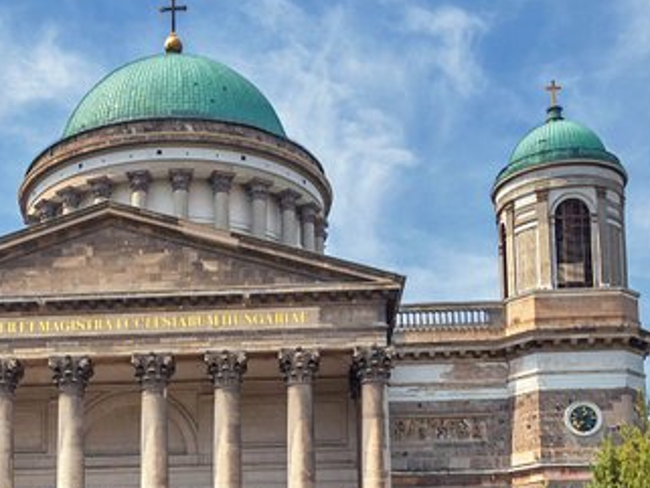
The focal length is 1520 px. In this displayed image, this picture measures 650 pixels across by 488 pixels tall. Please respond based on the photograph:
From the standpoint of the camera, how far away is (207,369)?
47015mm

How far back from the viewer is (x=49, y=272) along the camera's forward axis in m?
48.0

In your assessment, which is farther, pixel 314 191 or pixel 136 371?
pixel 314 191

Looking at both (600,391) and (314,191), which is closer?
(600,391)

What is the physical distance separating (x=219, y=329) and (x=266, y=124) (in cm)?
1816

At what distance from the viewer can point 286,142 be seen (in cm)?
6256

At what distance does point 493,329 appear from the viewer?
53.9 m

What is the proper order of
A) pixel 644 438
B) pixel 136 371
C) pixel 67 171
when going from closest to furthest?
1. pixel 644 438
2. pixel 136 371
3. pixel 67 171

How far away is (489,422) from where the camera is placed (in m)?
53.4

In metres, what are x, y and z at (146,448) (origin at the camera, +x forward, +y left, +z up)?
(46.58, 5.51, -6.35)

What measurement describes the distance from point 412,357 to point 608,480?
33.2m

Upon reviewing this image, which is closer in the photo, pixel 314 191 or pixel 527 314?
pixel 527 314

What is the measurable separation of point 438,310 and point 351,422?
525 cm

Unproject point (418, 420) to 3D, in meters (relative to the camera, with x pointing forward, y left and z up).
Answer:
(53.54, -3.25, -6.18)

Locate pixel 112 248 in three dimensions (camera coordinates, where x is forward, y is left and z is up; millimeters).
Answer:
(48242, 6803, -120)

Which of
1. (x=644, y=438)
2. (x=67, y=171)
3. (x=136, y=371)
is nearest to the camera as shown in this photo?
(x=644, y=438)

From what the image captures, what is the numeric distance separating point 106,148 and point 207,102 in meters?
4.84

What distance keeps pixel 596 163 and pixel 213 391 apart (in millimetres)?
15765

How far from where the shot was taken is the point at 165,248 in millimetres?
48101

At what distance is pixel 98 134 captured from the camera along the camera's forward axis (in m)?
60.3

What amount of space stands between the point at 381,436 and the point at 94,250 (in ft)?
35.6

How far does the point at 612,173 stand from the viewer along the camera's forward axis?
181ft

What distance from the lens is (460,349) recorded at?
5337 centimetres
